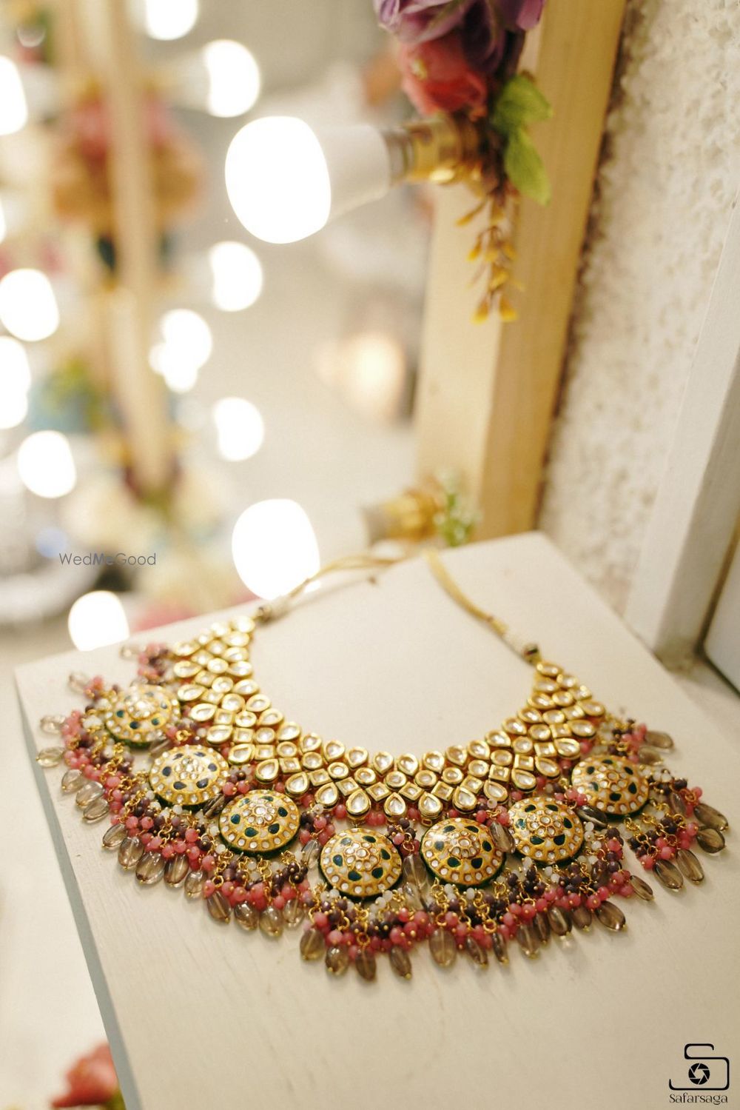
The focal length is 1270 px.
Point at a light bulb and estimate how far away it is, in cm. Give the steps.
Location: (303, 175)
Opposite edges: (228, 189), (389, 160)
Apparent size = √((389 - 228)² + (189 - 160)²) = 164 px
Real size ≈ 7.4 cm
Depth = focal length · real size / apparent size = 1270 · 7.4 / 164 = 57.3 cm
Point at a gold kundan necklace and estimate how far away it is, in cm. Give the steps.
Location: (376, 811)
Opposite edges: (38, 756), (715, 850)
Apparent size = √((715 - 38)² + (850 - 756)²) = 683 px
Real size ≈ 28.1 cm
Depth = focal length · real size / apparent size = 1270 · 28.1 / 683 = 52.3 cm
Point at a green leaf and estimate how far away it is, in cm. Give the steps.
Location: (526, 168)
Opposite edges: (511, 133), (542, 204)
Apparent size = √((542 - 511)² + (204 - 133)²) = 77 px
Real size ≈ 3.4 cm
Depth = focal length · real size / apparent size = 1270 · 3.4 / 77 = 56.1 cm
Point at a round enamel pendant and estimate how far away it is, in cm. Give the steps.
Location: (460, 851)
Opposite edges: (424, 837), (498, 868)
Apparent size = √((498 - 424)² + (868 - 837)²) = 80 px
Real size ≈ 3.2 cm
Depth = focal length · real size / apparent size = 1270 · 3.2 / 80 = 50.8 cm
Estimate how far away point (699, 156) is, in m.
0.560
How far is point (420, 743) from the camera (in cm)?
55.2
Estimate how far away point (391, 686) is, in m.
0.572
